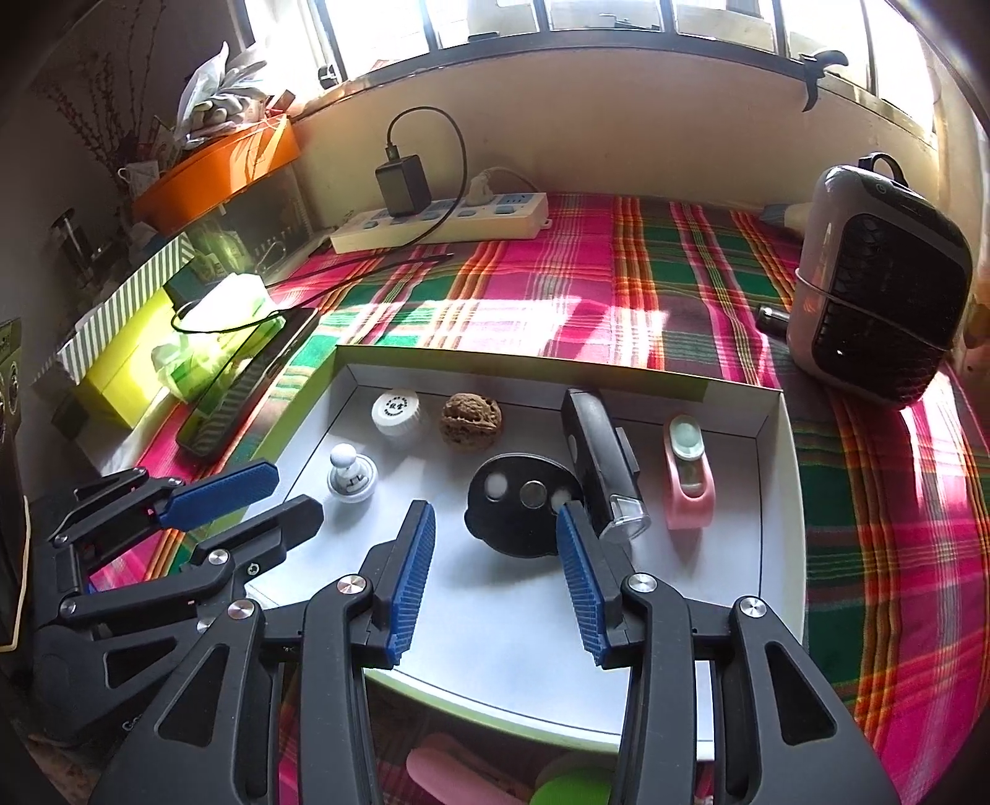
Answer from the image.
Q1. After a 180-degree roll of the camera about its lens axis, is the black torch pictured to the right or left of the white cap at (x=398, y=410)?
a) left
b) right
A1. a

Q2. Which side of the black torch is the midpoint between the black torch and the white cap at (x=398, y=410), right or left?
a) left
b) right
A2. a

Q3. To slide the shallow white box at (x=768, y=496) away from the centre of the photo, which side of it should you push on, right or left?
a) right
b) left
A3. b

